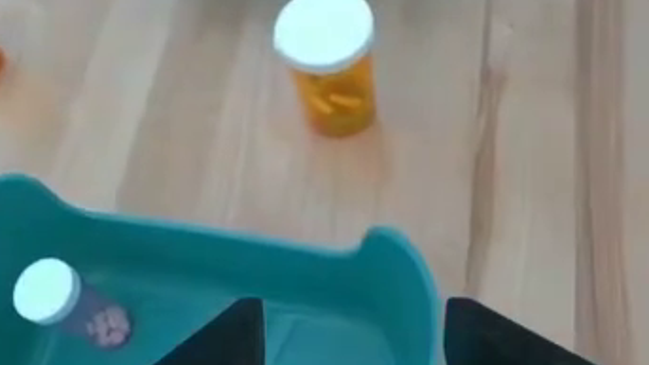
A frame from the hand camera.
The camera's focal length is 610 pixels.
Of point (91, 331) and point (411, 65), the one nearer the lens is point (91, 331).
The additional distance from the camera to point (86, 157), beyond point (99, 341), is 0.064 m.
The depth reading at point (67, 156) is 0.347 m.
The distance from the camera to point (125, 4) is 0.397 m.
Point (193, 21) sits 0.381 m from the camera.
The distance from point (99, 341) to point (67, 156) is 0.120 m.
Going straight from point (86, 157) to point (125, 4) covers 0.113 m.
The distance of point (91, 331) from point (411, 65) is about 0.215 m.
